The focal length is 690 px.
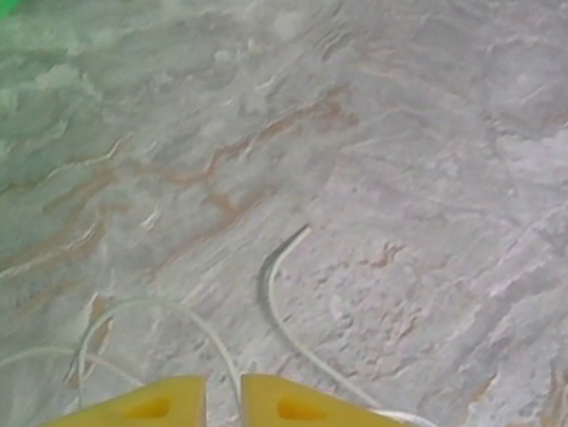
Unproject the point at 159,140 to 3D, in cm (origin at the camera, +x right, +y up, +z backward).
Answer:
(-3.6, 2.1, -19.4)

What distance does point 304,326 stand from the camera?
196 millimetres

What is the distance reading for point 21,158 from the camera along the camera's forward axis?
0.18 m

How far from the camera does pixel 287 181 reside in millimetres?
207

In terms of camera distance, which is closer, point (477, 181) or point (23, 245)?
point (23, 245)

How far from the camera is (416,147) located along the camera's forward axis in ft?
0.75

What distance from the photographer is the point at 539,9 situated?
0.890ft

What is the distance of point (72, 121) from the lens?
0.19 meters

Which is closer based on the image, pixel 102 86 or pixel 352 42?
pixel 102 86

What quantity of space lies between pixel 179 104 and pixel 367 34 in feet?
0.25

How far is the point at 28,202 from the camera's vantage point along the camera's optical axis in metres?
0.17

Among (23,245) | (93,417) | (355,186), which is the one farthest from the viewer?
(355,186)

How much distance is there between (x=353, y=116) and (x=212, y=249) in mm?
67

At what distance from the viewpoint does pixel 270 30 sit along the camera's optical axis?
0.22 meters

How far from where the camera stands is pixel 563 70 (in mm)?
266

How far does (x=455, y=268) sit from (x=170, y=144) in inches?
3.78

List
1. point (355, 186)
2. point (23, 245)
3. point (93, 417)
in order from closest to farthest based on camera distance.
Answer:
point (93, 417), point (23, 245), point (355, 186)

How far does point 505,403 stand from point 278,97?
0.371 feet

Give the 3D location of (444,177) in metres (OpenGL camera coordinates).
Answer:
(0.052, 0.012, -0.230)

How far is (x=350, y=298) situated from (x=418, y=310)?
22mm

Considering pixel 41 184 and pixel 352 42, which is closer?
pixel 41 184

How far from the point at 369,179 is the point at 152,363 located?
8.8 centimetres

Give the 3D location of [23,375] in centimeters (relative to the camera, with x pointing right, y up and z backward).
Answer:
(-6.3, -3.9, -16.4)
